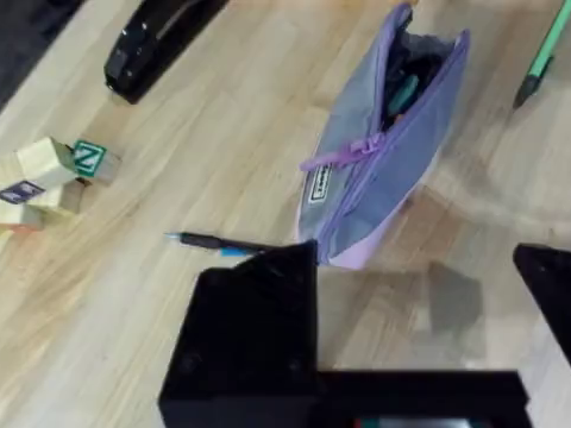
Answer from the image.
Question: What distance separates the bag at pixel <387, 153> from the dark pen at pixel <221, 245>? Reply in plain English.
Answer: Close to 172 mm.

Question: Compute the depth of the bag at pixel <387, 153> in camera coordinates. Reply in plain English.
Answer: 314 mm.

Question: the surface at <25, 307> further from lens than the surface at <368, 233>
Answer: yes

Question: What is the distance between the camera and the surface at <135, 82>? Reply in plain English.
Answer: Depth: 437 mm.

Question: What is the direct line distance between the surface at <368, 233> and the surface at <157, 195>? Reply in plain English.
Answer: ~204 mm

Question: Given 300 mm, is the dark pen at pixel <221, 245> nearer the camera than that?
Answer: no

Question: How far is the surface at <25, 307> away from the surface at <135, 82>? Reply in plain English.
Answer: Close to 231 mm.

Question: The surface at <157, 195> — depth? Reply in plain English.
Answer: Roughly 421 mm from the viewpoint.

